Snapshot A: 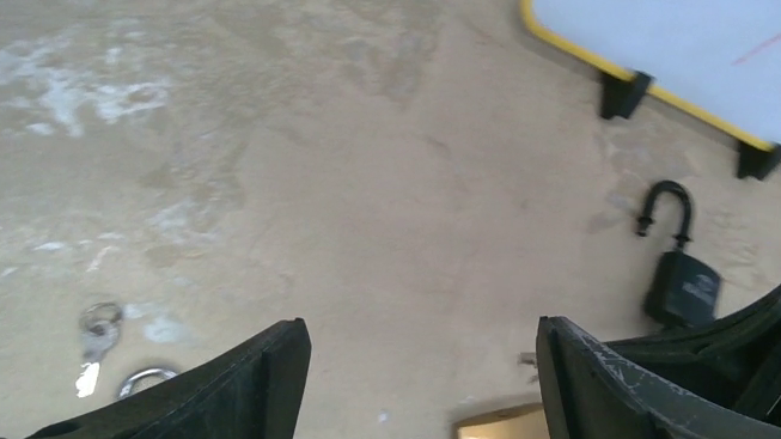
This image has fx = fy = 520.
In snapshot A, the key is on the left.
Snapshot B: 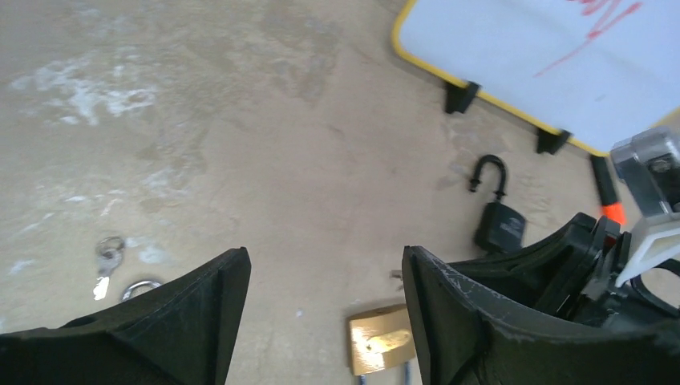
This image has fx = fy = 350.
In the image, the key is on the left.
